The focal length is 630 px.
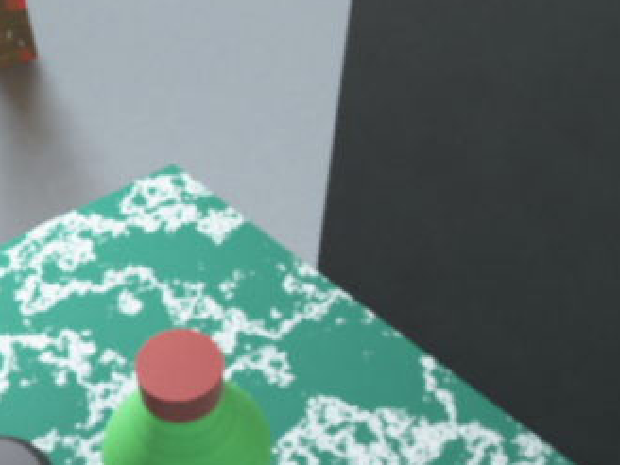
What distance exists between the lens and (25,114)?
1.75 m

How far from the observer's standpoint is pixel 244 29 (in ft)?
7.40

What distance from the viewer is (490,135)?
61.9 centimetres

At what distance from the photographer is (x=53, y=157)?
1.61 meters

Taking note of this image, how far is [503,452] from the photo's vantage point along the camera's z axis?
0.39 m

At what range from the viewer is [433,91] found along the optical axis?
2.102 ft

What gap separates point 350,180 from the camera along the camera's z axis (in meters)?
0.78

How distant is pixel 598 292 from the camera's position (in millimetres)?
614

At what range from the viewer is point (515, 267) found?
0.67 metres
